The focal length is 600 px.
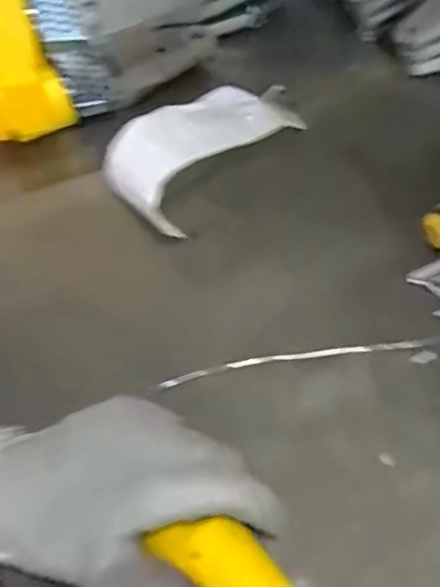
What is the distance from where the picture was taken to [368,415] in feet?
1.189

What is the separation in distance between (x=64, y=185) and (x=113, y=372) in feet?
0.494

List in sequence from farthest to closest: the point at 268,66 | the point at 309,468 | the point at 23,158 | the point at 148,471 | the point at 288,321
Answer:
the point at 268,66, the point at 23,158, the point at 288,321, the point at 309,468, the point at 148,471

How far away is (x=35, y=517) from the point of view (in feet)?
0.942

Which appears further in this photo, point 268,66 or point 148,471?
point 268,66

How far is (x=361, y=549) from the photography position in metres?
0.331

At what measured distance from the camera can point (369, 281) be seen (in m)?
0.428

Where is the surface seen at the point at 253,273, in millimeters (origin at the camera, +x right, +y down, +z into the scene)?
(23, -14, 411)

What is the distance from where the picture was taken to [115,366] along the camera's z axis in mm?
414

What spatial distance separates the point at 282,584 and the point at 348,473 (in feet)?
0.279

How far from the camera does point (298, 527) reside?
33.9cm

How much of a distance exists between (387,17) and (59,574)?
50.8 centimetres

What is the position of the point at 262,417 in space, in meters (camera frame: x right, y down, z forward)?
(0.027, 0.075, 0.368)

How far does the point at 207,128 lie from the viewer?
0.441m

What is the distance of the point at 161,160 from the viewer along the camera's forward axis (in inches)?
16.78

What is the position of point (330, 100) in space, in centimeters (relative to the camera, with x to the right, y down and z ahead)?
(9.7, -17.0, 51.9)

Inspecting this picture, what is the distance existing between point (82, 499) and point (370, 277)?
9.71 inches

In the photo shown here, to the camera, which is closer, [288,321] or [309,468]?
[309,468]

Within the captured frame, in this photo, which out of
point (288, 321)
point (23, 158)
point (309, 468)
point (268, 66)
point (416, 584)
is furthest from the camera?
point (268, 66)

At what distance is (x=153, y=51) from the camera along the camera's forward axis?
521 millimetres

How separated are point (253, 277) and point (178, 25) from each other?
0.258m

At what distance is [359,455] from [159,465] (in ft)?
0.420
